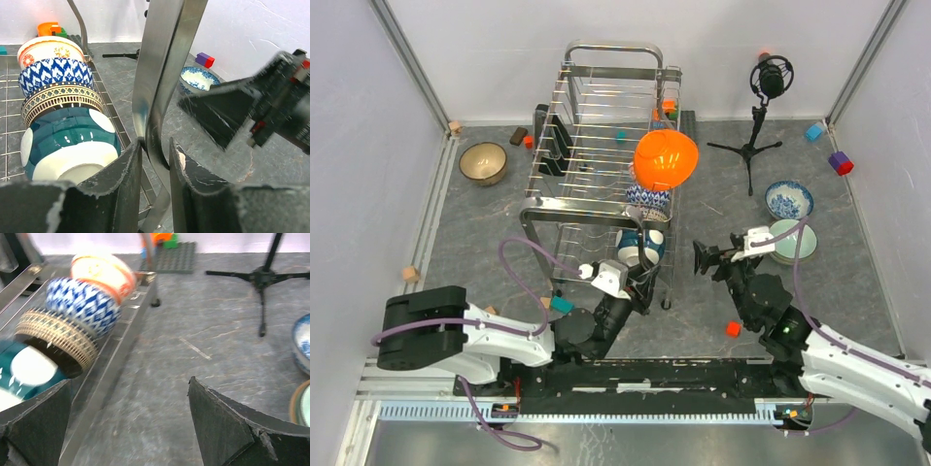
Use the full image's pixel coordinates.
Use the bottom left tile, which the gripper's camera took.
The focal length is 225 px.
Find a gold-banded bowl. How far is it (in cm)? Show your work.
Position in the image: (56, 334)
Endpoints: (22, 315), (92, 364)
Size in pixels = √((92 - 22)² + (364 - 315)²) = 85 px
Physical size ≈ 10.4 cm
Distance = focal length × physical size / size in pixels = 225 × 10.4 / 85 = 27.5 cm
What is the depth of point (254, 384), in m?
0.32
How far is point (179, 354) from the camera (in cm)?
37.3
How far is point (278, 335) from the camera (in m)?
0.37
